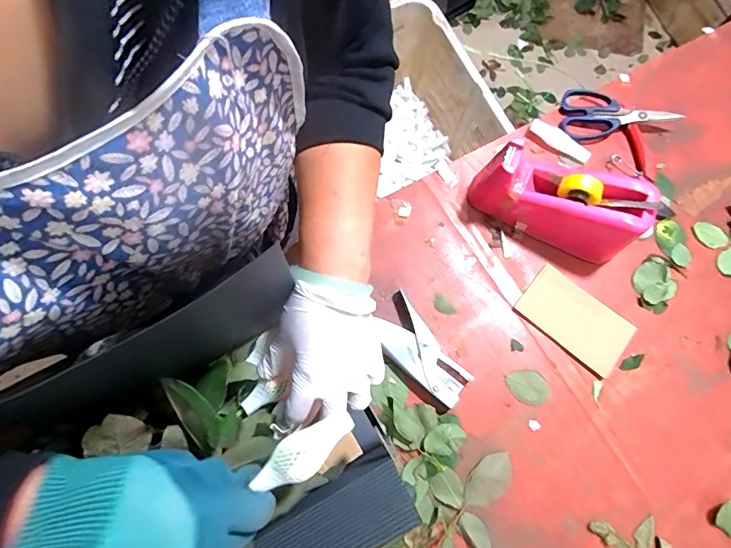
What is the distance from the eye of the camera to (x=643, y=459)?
0.51 meters

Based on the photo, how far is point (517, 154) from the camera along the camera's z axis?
0.51 metres

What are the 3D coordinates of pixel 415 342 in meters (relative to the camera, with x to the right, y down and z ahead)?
(0.061, 0.082, 0.527)

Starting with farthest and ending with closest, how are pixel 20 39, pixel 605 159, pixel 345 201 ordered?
pixel 605 159
pixel 345 201
pixel 20 39

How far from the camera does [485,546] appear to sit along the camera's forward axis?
486 millimetres

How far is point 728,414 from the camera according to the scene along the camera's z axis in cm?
51.8

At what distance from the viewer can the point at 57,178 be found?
0.656 ft

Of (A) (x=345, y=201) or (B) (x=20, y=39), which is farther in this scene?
(A) (x=345, y=201)

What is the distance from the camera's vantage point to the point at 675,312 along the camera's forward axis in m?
0.56

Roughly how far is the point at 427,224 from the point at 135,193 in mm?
413

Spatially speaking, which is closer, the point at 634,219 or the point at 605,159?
the point at 634,219

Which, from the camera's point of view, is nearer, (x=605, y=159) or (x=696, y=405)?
(x=696, y=405)

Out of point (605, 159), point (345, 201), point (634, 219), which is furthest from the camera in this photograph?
point (605, 159)

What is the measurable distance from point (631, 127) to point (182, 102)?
24.40 inches

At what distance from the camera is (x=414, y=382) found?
53.5 cm

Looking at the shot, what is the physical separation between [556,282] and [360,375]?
31.7 centimetres

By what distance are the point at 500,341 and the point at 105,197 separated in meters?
0.46

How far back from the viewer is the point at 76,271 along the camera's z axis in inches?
10.33

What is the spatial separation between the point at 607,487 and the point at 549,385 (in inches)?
5.14

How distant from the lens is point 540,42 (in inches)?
60.73

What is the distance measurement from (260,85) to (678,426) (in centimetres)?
59.2

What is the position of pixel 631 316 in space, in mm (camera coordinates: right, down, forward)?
(346, 55, 555)

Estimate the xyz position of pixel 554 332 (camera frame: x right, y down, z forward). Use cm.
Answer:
(24.1, 7.4, 54.8)
